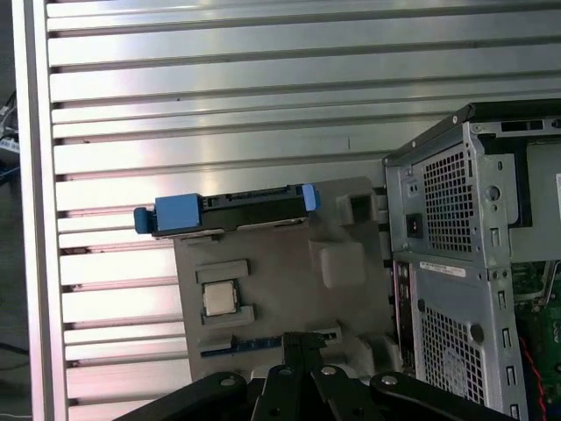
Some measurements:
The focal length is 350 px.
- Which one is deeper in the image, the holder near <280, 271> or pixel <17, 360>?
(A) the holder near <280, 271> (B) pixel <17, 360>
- (B) pixel <17, 360>
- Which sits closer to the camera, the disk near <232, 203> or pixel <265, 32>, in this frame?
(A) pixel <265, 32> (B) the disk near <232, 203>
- (B) the disk near <232, 203>
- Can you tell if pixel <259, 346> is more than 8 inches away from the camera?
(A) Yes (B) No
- (A) Yes
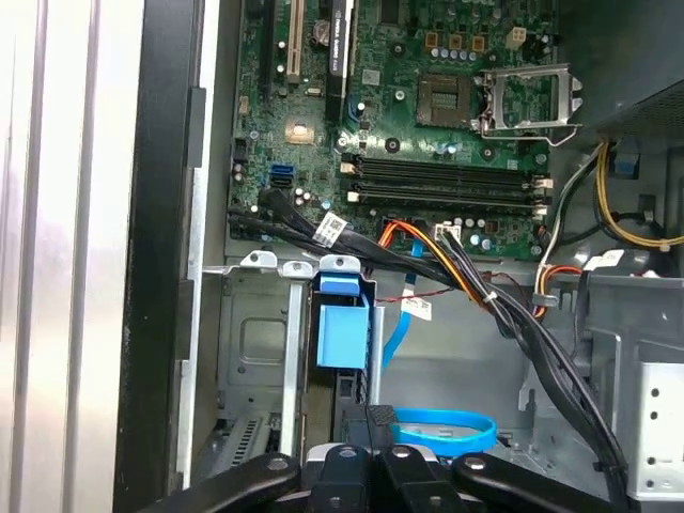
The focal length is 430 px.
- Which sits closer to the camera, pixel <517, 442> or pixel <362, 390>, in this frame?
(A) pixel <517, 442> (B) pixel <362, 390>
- (B) pixel <362, 390>
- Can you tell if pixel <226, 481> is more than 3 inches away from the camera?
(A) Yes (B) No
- (A) Yes
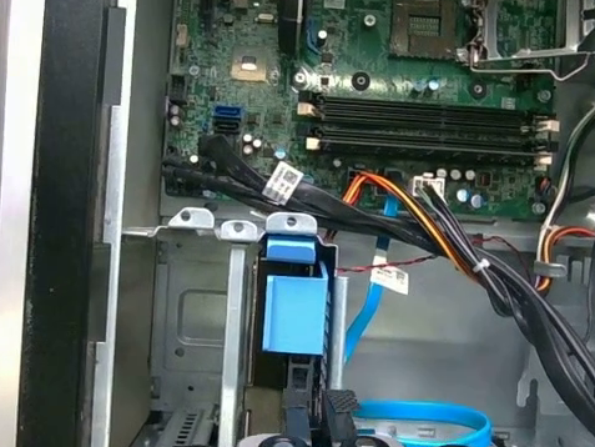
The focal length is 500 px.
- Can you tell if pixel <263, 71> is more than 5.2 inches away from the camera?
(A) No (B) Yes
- (B) Yes
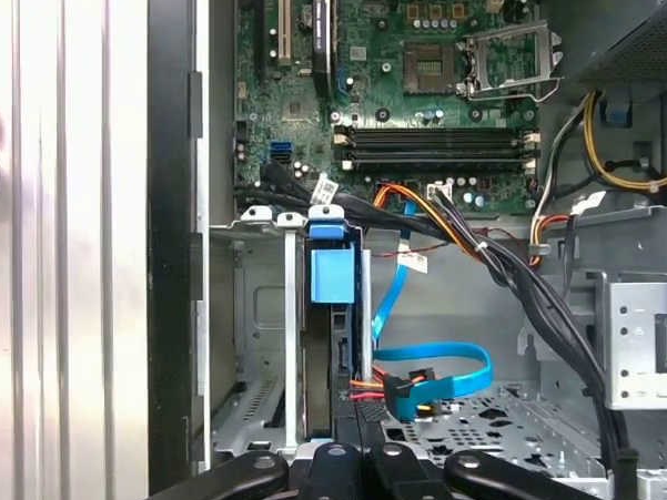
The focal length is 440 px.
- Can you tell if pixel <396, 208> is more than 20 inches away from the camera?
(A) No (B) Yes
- (A) No
